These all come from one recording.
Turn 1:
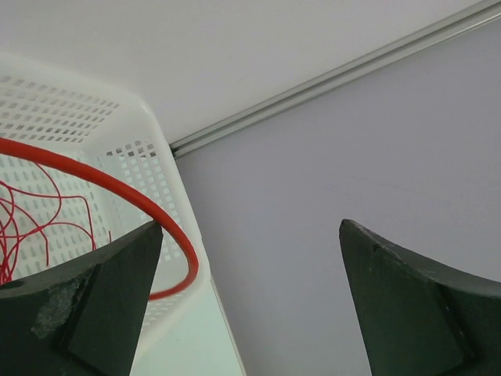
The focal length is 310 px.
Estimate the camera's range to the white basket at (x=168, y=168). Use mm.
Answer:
Depth: 395 mm.
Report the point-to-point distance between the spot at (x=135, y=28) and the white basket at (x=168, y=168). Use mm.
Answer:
Just about 174 mm.
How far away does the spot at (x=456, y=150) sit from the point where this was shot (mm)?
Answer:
Roughly 525 mm.
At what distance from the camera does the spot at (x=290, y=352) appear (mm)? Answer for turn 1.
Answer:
Looks like 638 mm.
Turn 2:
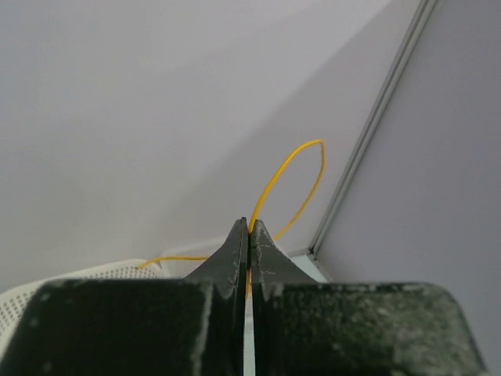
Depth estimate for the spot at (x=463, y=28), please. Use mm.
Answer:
That's 679 mm.
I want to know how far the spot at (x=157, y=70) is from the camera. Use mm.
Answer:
I'd estimate 544 mm.
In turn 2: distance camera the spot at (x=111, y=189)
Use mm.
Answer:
That's 635 mm.
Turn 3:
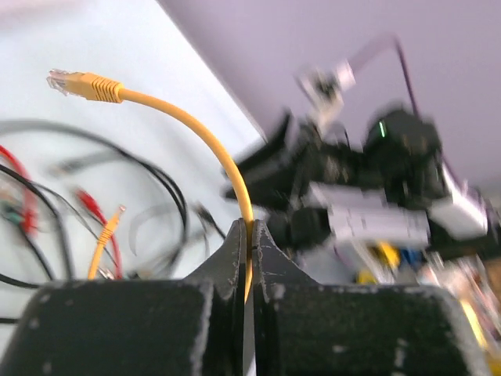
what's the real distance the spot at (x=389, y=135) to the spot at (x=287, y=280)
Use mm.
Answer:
I'd say 275 mm.
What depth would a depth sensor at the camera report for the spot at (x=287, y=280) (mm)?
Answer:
That's 77 mm.
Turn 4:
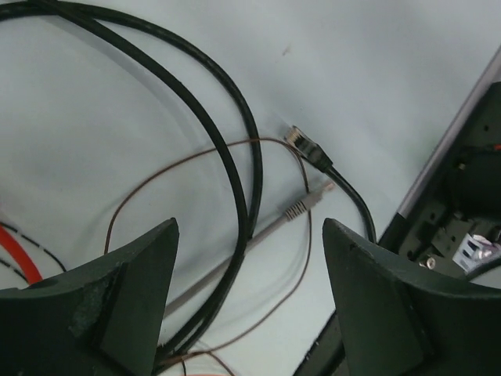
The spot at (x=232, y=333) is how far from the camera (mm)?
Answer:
About 219 mm from the camera.
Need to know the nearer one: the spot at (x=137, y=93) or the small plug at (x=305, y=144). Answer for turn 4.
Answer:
The spot at (x=137, y=93) is nearer the lens.
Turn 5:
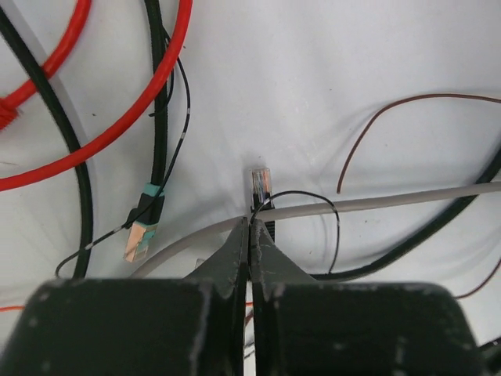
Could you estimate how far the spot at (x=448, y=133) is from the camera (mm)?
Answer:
Depth: 182 mm.
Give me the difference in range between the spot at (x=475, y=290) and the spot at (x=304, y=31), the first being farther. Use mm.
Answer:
By about 55 mm.
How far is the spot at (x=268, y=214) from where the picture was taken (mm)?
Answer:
Maybe 171 mm.
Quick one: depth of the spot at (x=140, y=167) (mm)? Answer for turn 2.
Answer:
About 637 mm.
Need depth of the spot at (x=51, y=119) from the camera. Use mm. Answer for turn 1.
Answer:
It's 316 mm away.
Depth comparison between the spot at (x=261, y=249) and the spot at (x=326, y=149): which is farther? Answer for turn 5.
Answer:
It's the spot at (x=326, y=149).
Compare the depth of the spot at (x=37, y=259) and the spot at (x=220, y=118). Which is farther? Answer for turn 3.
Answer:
The spot at (x=220, y=118) is further away.
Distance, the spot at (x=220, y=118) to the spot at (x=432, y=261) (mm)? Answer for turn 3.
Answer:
About 523 mm.
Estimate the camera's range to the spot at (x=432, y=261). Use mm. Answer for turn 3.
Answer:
Close to 576 mm.
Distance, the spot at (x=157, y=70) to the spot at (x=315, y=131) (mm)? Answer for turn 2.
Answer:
The distance is about 436 mm.
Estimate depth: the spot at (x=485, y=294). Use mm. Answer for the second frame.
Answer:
677 mm, roughly.
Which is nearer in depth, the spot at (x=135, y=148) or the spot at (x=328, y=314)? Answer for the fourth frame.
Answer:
The spot at (x=135, y=148) is nearer.
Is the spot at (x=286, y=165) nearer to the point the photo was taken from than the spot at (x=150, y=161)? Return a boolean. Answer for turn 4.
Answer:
False
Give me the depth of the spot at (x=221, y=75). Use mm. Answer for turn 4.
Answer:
Close to 187 mm.
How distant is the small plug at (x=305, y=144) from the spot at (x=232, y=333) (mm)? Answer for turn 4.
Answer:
I'd say 144 mm.
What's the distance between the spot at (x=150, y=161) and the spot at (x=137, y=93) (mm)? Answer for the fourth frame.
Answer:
That's roughly 39 mm.
